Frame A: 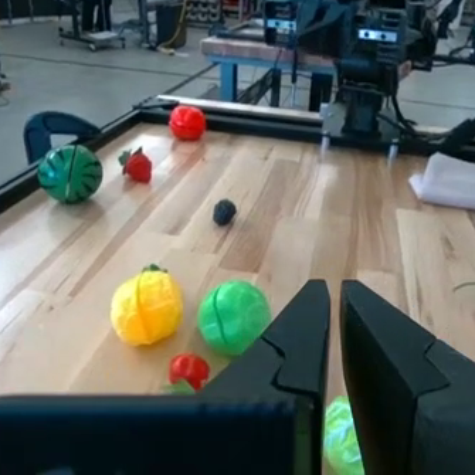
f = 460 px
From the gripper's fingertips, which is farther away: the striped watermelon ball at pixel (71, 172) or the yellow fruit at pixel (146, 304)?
the striped watermelon ball
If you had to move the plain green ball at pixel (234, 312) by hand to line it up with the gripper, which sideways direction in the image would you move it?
right
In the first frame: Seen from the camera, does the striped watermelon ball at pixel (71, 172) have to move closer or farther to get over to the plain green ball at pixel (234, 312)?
closer
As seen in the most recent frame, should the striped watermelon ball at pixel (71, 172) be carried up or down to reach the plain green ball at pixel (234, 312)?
down
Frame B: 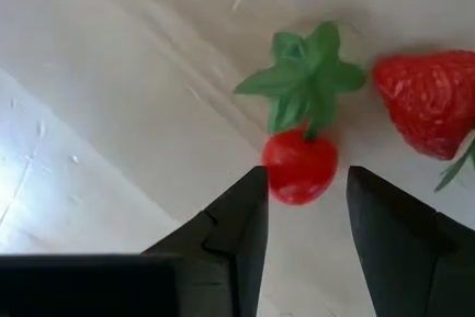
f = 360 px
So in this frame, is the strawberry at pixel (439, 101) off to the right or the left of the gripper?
right
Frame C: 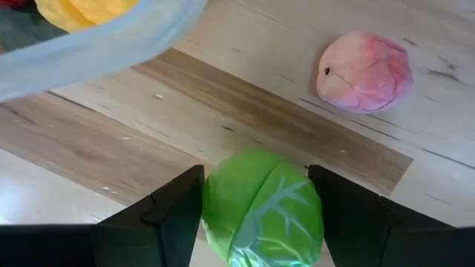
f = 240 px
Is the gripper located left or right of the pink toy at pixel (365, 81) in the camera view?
left
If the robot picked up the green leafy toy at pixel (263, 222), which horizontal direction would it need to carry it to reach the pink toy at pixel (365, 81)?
right
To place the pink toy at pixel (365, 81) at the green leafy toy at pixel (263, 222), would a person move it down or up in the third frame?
down
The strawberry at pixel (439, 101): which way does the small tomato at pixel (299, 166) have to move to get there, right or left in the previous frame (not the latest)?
right
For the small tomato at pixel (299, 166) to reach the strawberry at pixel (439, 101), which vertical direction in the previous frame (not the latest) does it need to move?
up
